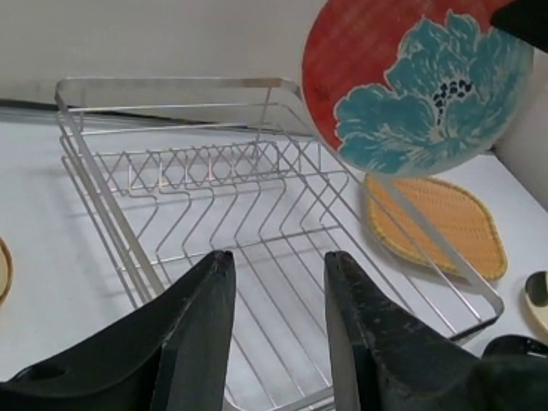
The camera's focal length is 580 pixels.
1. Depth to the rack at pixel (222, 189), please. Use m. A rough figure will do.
0.72 m
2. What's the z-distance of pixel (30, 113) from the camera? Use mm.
707 mm
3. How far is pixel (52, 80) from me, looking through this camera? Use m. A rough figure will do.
0.71 m
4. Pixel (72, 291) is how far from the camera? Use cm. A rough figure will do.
53 cm
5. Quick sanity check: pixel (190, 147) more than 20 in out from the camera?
Yes
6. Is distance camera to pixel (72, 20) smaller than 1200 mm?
Yes
